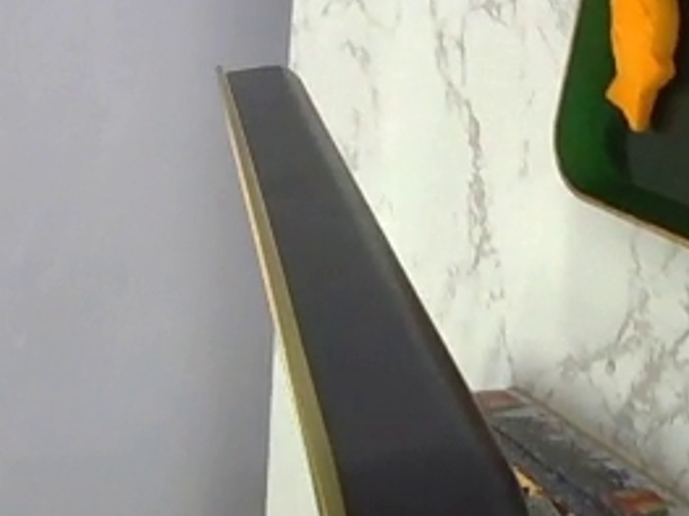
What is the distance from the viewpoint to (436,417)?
9.3 cm

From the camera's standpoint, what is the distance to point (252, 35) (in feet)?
2.734

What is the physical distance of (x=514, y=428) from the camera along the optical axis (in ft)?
1.523

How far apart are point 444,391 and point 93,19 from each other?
73.2 centimetres

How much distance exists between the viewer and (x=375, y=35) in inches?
25.86

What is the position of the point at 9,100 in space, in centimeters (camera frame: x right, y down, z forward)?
(-23.0, -10.7, 76.7)

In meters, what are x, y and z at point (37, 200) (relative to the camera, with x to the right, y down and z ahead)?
(-0.219, -0.039, 0.786)

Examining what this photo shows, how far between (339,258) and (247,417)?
0.782 meters

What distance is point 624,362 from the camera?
0.445 meters

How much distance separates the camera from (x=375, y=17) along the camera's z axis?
0.657 metres

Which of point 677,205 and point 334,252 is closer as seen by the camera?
point 334,252

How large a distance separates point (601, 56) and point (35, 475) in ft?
1.881

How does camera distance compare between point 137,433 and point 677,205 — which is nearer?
point 677,205

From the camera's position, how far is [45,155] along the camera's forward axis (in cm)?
78.2

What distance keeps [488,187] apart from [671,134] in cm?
13.9

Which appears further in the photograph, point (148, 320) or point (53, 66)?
point (148, 320)

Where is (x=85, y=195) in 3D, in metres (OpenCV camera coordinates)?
(-0.189, -0.044, 0.798)

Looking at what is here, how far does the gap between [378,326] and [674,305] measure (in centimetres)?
33.8

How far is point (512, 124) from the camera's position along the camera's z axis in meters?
0.525

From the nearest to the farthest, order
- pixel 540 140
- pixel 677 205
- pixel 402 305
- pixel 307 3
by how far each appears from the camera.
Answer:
pixel 402 305, pixel 677 205, pixel 540 140, pixel 307 3

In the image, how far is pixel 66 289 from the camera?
0.805 meters

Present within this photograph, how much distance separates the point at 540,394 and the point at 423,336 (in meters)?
0.408

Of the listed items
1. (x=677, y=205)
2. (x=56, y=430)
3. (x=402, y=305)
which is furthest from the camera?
(x=56, y=430)
